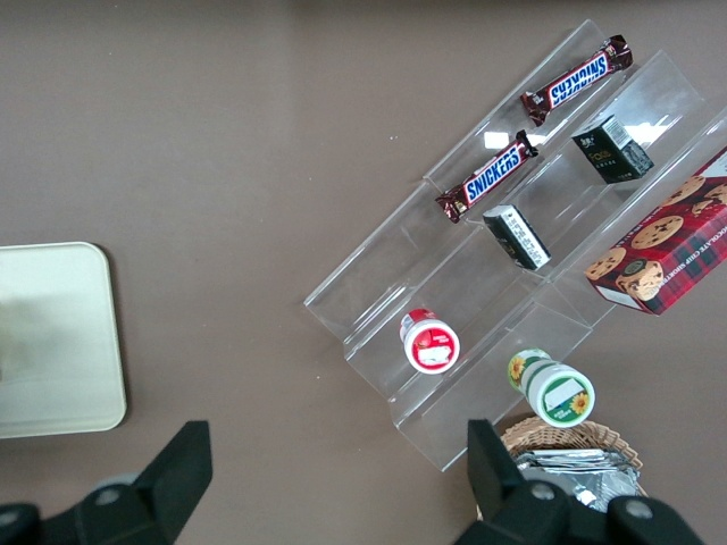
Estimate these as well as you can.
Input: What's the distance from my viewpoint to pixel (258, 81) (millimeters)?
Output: 566 mm
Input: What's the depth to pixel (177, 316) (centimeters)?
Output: 59.8 cm
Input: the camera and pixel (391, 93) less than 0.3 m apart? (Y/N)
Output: N
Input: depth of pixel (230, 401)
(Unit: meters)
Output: 0.613 m
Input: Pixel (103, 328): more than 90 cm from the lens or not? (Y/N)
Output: N
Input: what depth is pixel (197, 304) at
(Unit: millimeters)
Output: 596 mm
